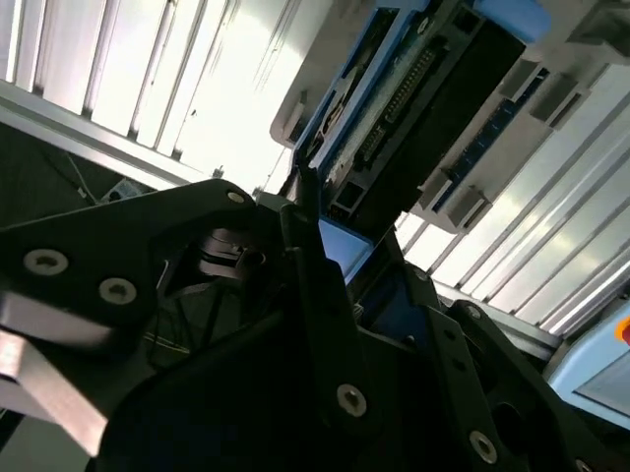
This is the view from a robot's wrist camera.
Determine whether the surface at (170, 371) is positioned farther from the camera than the disk near (413, 98). Return JSON. Answer: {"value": false}
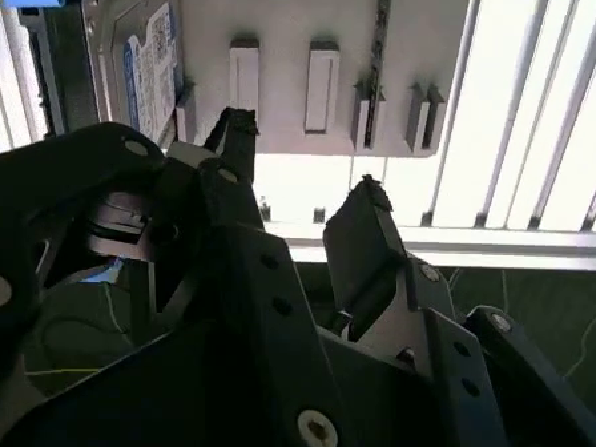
Determine whether the surface at (551, 68) is positioned farther from the camera than the surface at (162, 92). Return JSON. Answer: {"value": true}
